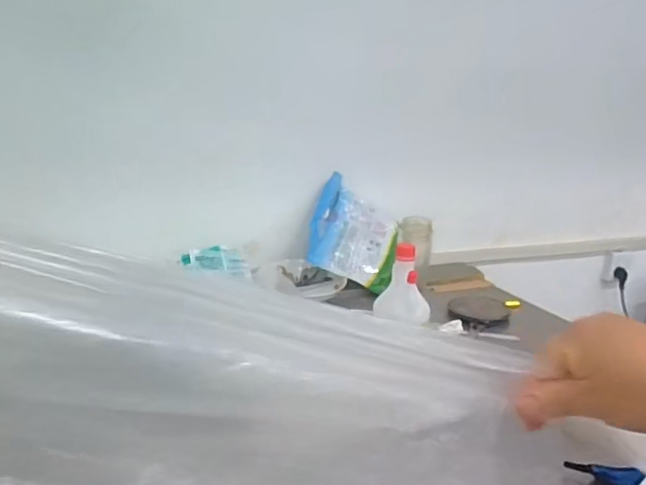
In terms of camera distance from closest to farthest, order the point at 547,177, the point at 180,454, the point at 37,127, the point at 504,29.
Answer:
the point at 180,454
the point at 37,127
the point at 504,29
the point at 547,177

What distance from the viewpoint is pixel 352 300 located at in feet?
4.18

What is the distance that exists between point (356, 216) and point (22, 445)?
1.04 meters

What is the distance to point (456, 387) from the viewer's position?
0.35m

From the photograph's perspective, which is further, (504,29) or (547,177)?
(547,177)

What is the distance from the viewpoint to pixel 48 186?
1.28 metres

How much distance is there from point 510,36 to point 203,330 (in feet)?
5.48

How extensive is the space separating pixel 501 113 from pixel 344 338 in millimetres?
1693

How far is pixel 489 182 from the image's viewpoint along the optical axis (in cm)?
196.5

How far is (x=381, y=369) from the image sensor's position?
1.113 ft

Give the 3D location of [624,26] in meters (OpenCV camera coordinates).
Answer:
(0.869, -0.623, 1.662)

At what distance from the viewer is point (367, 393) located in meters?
0.34

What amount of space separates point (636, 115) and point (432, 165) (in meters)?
0.65

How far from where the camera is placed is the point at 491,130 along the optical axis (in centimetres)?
188.8

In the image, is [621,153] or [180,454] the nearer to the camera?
[180,454]

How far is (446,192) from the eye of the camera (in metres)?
1.99

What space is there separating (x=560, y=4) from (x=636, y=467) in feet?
4.51

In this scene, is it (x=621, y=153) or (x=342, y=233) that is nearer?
(x=342, y=233)

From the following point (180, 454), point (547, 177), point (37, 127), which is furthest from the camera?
point (547, 177)

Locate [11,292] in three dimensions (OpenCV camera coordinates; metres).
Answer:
(-0.152, 0.024, 0.282)

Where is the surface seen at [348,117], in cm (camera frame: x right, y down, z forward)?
(8.2, -40.6, 187.4)

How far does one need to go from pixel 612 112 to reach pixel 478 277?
0.81 metres

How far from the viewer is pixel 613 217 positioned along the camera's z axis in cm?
192.1
